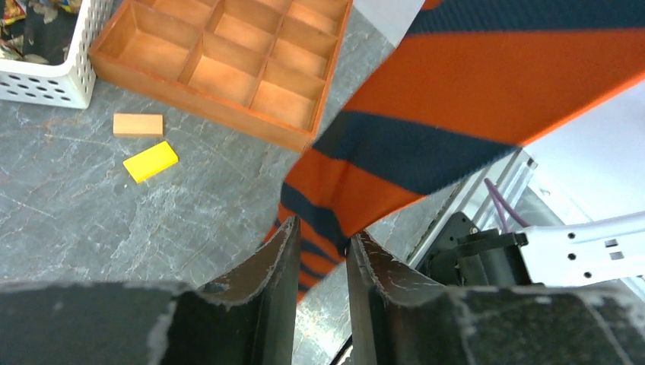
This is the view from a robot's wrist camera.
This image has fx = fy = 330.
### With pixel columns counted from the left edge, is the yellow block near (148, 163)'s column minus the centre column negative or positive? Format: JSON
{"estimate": "negative"}

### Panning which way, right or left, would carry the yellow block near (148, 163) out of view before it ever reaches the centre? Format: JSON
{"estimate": "right"}

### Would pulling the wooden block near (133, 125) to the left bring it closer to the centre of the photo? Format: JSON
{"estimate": "no"}

